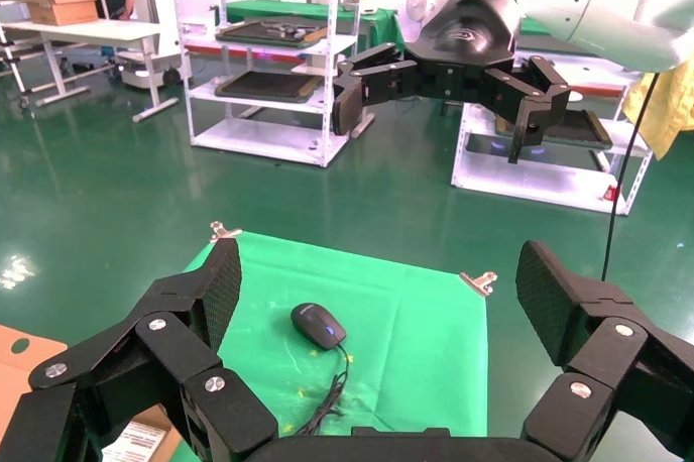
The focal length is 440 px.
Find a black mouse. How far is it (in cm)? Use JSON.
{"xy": [314, 321], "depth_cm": 70.1}
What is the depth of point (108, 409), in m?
0.098
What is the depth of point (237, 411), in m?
0.080
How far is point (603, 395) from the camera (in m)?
0.083
